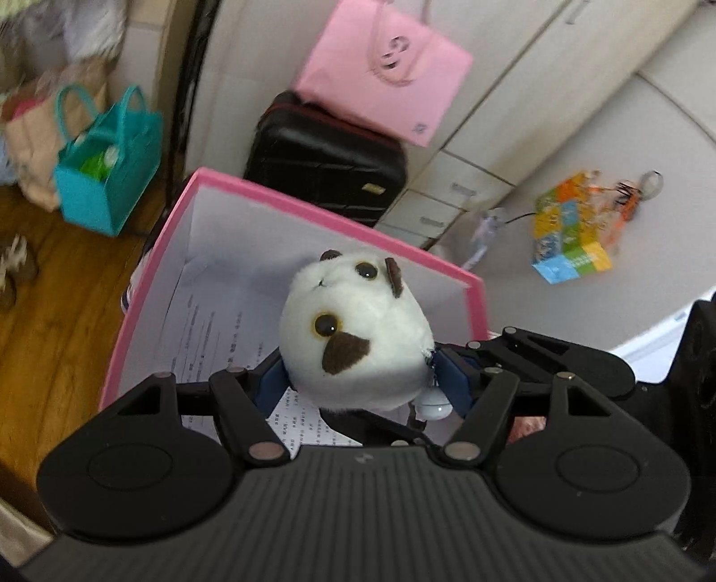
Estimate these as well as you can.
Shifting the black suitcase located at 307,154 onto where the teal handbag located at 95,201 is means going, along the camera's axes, 46.9 cm left, 8.7 cm down and 10.7 cm back.
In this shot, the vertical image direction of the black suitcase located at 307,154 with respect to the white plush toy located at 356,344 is up.
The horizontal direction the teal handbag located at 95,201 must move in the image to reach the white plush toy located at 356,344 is right.
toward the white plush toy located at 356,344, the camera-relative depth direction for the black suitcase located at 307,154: closer
